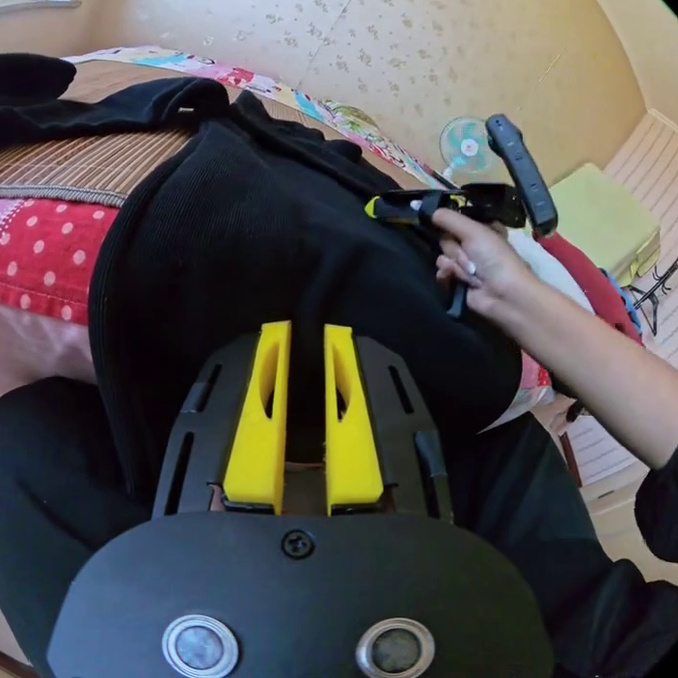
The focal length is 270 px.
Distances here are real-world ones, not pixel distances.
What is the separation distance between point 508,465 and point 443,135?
203.9 cm

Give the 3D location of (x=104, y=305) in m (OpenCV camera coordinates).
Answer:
(-0.127, -0.018, 0.113)

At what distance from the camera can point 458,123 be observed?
1.427m

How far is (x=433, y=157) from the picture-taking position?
185.1 centimetres

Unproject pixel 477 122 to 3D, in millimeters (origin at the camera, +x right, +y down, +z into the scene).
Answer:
(983, -1440, 1364)

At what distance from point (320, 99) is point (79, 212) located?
199.2 centimetres

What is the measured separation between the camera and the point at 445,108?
1512 mm

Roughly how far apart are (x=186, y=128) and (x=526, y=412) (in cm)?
80.2

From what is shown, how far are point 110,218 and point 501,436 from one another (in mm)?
643

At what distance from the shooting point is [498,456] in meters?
0.441

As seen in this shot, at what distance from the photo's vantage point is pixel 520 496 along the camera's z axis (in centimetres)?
36.6

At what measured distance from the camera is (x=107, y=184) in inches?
5.87

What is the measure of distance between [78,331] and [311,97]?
1983 millimetres

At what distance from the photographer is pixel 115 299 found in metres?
0.118

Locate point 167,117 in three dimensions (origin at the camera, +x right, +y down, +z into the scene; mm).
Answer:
(-233, -313, 254)

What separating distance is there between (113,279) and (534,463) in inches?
24.22

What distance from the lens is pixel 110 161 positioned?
0.549 ft

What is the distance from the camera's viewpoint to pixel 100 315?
0.113 meters
